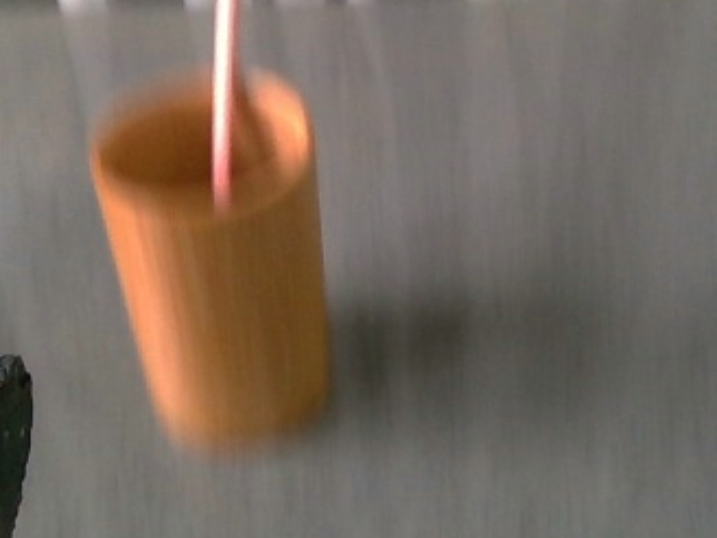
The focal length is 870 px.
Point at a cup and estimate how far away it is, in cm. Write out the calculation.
Pixel: (219, 281)
Edges: (122, 283), (319, 234)
Size in pixels = sqrt((319 - 122)^2 + (283 - 234)^2) = 203 px
Real size: about 7.7 cm
Distance from the camera = focal length * real size / size in pixels = 870 * 7.7 / 203 = 33.0 cm
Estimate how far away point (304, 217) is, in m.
0.32
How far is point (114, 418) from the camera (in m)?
0.36
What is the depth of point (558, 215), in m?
0.44
